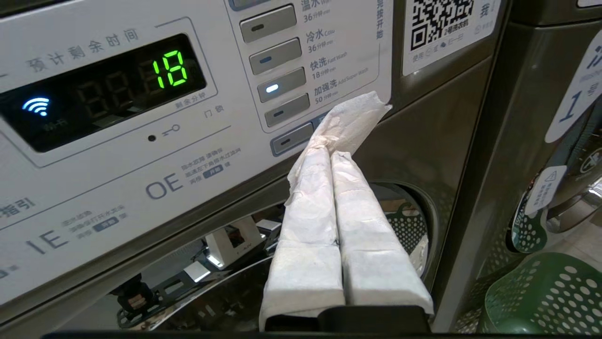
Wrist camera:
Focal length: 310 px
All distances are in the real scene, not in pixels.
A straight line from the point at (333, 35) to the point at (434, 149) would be 19.1cm long.
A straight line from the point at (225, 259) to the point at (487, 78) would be 29.2cm long.
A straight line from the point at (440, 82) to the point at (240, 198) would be 18.6cm long.
